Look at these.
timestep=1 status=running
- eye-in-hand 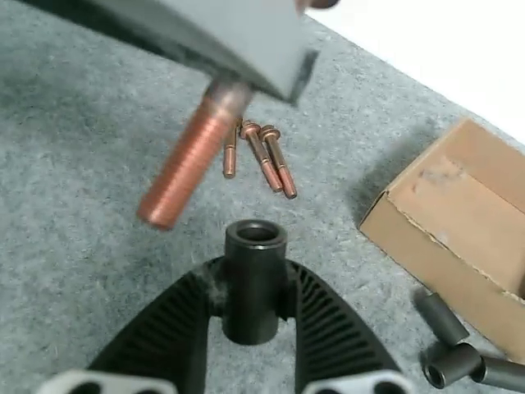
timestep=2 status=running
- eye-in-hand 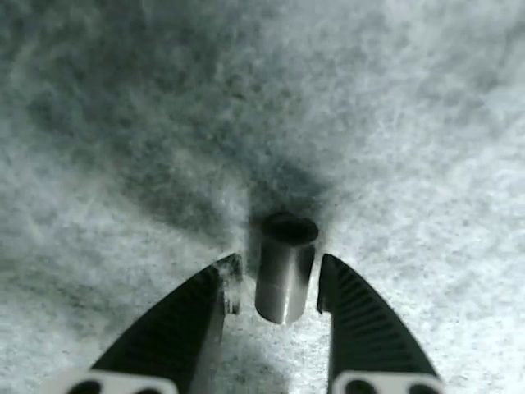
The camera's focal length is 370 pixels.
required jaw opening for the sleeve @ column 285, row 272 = 1.5cm.
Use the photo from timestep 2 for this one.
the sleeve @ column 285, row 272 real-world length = 3.5cm.
